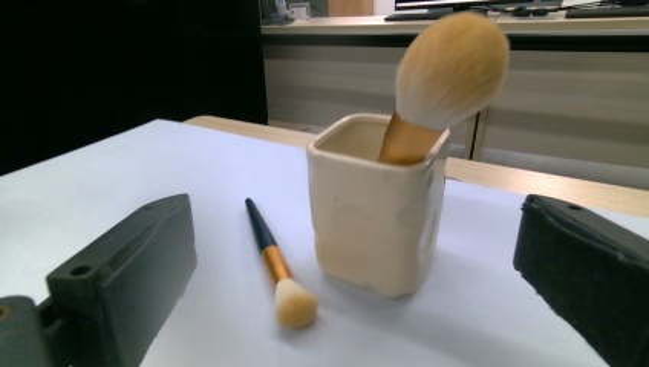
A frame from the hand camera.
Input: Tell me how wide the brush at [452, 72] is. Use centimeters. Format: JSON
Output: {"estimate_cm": 3.9}
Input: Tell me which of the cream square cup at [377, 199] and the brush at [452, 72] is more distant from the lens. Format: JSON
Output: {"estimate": "cream square cup"}
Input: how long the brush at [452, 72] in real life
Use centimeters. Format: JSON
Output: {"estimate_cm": 7.4}
